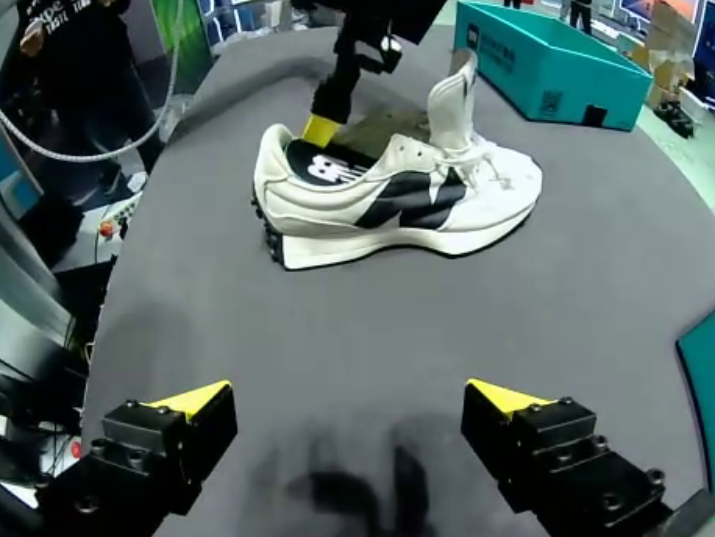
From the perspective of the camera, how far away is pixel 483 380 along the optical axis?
23.4 centimetres

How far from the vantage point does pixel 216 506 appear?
0.18 meters

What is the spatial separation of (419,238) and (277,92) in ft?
1.40

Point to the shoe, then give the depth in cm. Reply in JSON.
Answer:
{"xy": [420, 200], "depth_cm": 26.4}

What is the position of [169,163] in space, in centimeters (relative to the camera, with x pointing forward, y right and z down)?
(42.5, -28.4, -16.0)

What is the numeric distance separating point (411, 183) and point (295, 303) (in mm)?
139

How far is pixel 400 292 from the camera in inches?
11.20

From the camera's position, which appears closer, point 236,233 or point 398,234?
point 398,234

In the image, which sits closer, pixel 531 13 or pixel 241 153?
pixel 241 153

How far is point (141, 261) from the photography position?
12.48 inches

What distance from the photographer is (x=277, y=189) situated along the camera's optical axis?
0.24 metres

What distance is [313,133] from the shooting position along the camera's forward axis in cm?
24.7

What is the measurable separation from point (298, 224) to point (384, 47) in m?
0.15

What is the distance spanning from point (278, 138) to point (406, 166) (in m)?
0.10

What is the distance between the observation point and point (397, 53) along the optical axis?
0.581 ft

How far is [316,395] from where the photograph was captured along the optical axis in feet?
0.77

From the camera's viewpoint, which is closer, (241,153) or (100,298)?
(241,153)

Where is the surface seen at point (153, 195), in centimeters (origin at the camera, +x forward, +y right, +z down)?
(38.3, -27.7, -10.0)
